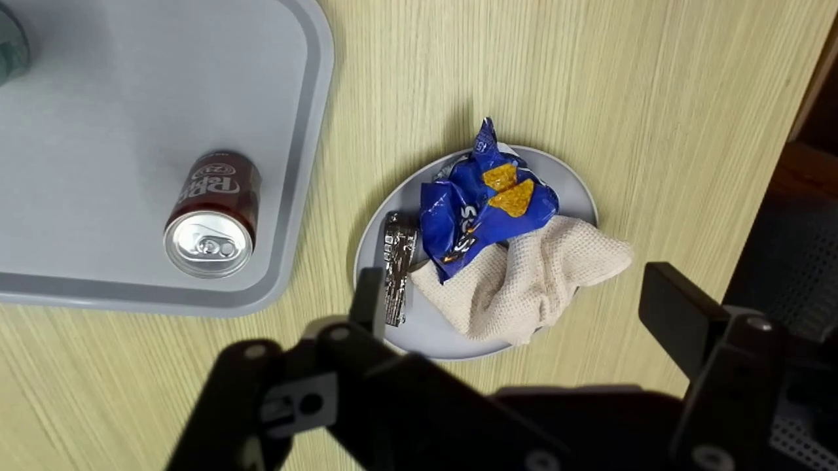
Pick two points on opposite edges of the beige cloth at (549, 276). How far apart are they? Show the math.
Real size ≈ 20.2 cm
Opposite edges: (443, 315), (629, 247)
Size in the image = √((629 - 443)² + (315 - 247)²) = 198 px
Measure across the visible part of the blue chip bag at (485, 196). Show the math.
Real size ≈ 11.8 cm
Opposite edges: (425, 250), (525, 162)
Size in the image = √((525 - 425)² + (250 - 162)²) = 133 px
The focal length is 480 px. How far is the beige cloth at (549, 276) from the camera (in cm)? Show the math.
Distance = focal length · real size / size in the image = 480 · 20.2 / 198 = 49.0 cm
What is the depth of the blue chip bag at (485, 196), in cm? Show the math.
Distance = focal length · real size / size in the image = 480 · 11.8 / 133 = 42.6 cm
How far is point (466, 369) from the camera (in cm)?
59.6
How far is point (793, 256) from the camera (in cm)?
83.1
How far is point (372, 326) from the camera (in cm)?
12.5
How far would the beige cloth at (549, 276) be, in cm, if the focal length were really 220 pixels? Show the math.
Distance = focal length · real size / size in the image = 220 · 20.2 / 198 = 22.4 cm
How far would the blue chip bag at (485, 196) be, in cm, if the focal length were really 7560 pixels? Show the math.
Distance = focal length · real size / size in the image = 7560 · 11.8 / 133 = 670.7 cm
